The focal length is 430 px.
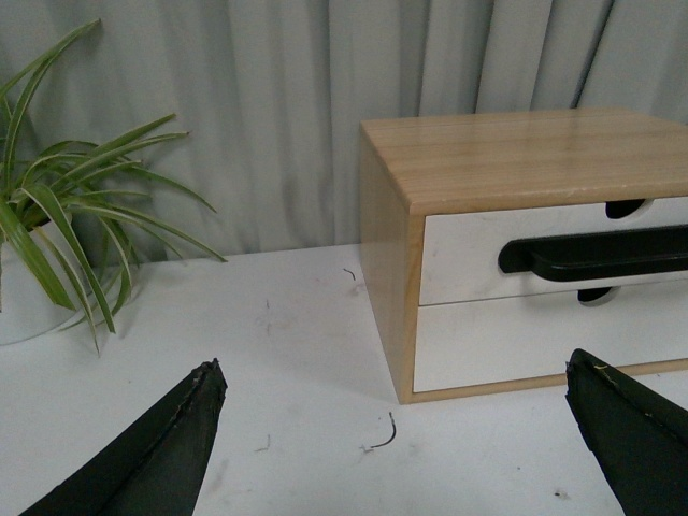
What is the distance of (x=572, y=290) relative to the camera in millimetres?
355

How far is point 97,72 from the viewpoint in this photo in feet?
1.635

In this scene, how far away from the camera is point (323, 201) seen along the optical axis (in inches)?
24.98

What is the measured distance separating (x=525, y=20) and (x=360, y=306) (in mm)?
400

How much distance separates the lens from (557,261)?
30.9 centimetres

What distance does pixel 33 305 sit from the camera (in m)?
0.487

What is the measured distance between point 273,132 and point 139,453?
0.535m

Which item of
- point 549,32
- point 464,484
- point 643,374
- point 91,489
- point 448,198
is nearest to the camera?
point 91,489

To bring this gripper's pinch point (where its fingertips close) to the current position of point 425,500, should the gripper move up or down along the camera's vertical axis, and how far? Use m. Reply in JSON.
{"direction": "down", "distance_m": 0.161}

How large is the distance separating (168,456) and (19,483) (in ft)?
1.266

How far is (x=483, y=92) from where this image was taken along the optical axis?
555mm

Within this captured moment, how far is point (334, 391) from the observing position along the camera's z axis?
16.80 inches

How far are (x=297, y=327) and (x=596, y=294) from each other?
316 mm

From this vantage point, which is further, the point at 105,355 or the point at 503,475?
the point at 105,355

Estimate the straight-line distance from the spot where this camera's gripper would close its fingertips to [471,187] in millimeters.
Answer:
241

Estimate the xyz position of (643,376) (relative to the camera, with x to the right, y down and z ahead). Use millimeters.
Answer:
(305, 114, 432)

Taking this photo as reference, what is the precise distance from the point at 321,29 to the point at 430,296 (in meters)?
0.357

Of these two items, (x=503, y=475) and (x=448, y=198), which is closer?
(x=448, y=198)

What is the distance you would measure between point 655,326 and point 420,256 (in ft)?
0.835

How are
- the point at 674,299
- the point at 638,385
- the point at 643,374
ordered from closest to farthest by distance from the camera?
1. the point at 638,385
2. the point at 674,299
3. the point at 643,374

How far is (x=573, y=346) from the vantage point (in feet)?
1.296

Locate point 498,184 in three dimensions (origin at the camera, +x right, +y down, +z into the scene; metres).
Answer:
(0.115, -0.060, 0.319)

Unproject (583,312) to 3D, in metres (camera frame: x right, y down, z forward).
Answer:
(0.209, 0.042, 0.373)

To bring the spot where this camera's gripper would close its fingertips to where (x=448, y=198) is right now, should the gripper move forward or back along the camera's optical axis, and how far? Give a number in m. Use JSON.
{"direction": "forward", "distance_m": 0.198}

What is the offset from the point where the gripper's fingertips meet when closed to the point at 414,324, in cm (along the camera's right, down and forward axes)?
(4.9, 2.8, 25.1)

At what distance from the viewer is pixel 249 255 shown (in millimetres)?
673

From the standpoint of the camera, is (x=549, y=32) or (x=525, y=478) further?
(x=549, y=32)
